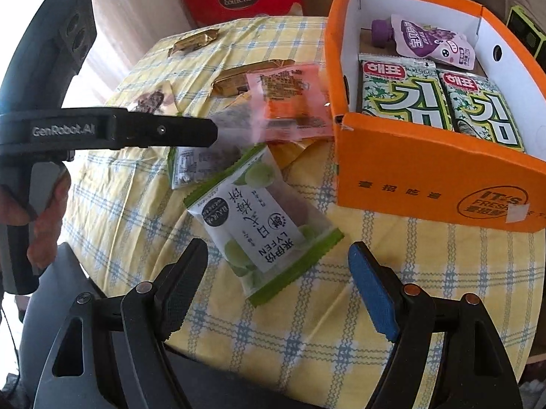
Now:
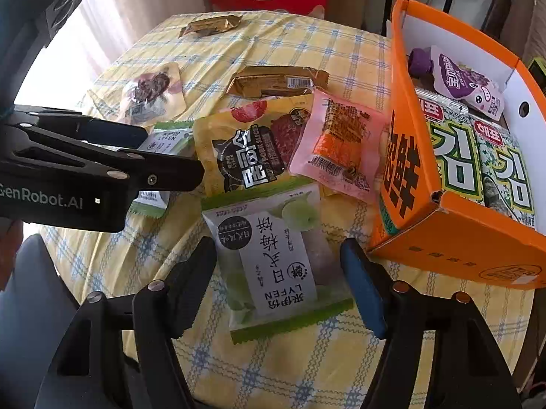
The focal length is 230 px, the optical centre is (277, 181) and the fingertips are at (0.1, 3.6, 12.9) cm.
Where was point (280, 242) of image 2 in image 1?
[253, 203]
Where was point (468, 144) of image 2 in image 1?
[433, 93]
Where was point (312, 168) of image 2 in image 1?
[269, 131]
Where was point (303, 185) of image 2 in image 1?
[258, 152]
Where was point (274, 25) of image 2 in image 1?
[248, 30]
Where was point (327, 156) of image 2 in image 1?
[276, 117]
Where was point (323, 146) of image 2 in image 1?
[270, 111]
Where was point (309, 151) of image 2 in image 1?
[262, 120]
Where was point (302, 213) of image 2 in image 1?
[260, 173]
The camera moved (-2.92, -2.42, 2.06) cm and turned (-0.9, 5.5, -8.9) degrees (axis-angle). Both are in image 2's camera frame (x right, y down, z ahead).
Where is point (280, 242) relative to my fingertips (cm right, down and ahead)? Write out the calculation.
In image 1: (253, 203)
Lens distortion: small
With the camera's turn undone = (253, 203) rotated by (0.9, -5.5, 8.9) degrees = (228, 194)
Parallax in x = 228 - 280 = -52 px
Pixels from centre = 228 - 277 = -49 px
Depth = (focal length * move right - pixels from centre * move ahead) / parallax = (230 * (-2.92) - (-49) * 2.06) / (-52) = (-671.6 - (-100.94)) / (-52) = -570.66 / (-52) = 11.0 cm
Right of the camera = (x - centre x) * depth / focal length = (280 - 277) * 11.0 / 230 = 0.1 cm
Down from the camera = (y - centre y) * depth / focal length = (242 - 181) * 11.0 / 230 = 2.9 cm
From the fingertips = (right, down, depth) - fingertips = (0.1, 2.9, 11.0) - (0.1, 3.6, 12.9) = (0.0, -0.7, -1.9) cm
Between the fingers? maybe
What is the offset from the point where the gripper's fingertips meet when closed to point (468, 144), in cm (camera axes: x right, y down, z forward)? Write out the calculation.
In image 1: (433, 93)
Lens distortion: too large to triangulate
Estimated depth ≈ 13.3 cm
Right of the camera ≈ 15.0 cm
Down from the camera ≈ -3.0 cm
From the fingertips = (right, down, depth) - fingertips = (15.0, -3.0, 13.3) - (0.1, 3.6, 12.9) = (14.9, -6.6, 0.4) cm
Between the fingers? no
